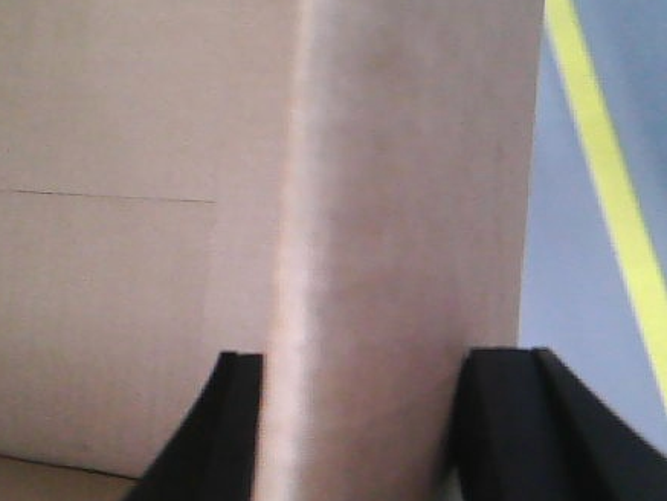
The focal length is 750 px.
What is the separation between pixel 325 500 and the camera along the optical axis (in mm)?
84

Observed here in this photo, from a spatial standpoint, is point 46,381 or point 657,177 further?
point 657,177

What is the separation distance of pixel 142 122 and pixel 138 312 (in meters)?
0.088

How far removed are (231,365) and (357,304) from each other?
0.094 feet

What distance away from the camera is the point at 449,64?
0.113 metres

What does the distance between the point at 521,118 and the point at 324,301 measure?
0.112 meters

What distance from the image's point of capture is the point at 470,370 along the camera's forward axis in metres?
0.108

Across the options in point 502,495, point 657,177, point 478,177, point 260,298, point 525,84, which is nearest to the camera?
point 502,495

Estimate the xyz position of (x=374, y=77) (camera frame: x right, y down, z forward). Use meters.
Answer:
(0.005, -0.021, 0.090)

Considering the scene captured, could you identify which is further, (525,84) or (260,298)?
(260,298)

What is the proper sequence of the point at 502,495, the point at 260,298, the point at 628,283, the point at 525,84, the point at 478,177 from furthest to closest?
the point at 628,283, the point at 260,298, the point at 525,84, the point at 478,177, the point at 502,495

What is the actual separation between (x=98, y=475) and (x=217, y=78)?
0.611ft

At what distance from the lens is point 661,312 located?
1.096 metres

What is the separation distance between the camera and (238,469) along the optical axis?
0.088 metres

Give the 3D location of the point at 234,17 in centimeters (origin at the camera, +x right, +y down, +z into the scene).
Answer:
(-4.6, -10.8, 34.7)

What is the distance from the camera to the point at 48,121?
0.376 metres

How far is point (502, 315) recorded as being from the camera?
0.169 metres

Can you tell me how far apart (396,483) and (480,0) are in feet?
0.266

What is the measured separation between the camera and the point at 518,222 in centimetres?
18.6

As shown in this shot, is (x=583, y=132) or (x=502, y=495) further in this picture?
(x=583, y=132)

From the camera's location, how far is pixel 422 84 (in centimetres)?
10.2

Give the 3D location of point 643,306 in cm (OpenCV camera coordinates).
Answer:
(45.6, 8.2, 110.3)
